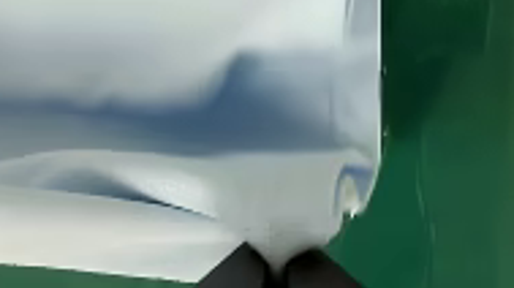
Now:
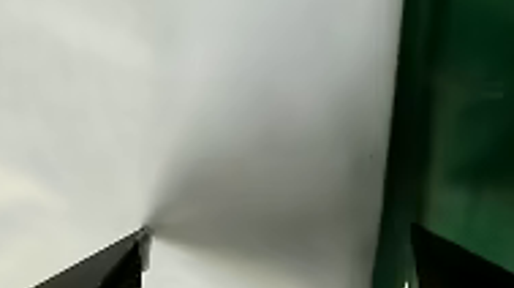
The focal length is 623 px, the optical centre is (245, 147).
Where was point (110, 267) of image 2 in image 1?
on the gripper
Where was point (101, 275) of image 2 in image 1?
on the gripper
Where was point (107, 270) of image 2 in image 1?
on the gripper
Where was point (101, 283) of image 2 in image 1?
on the gripper
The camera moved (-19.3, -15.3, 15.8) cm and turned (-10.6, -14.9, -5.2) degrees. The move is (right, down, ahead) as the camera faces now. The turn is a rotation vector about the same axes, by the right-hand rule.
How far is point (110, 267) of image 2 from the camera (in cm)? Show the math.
In image 1: it moves with the camera, so can't triangulate
Estimated depth ~ 13.7 cm
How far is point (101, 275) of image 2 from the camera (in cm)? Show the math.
In image 1: it moves with the camera, so can't triangulate
Estimated depth ~ 13.3 cm
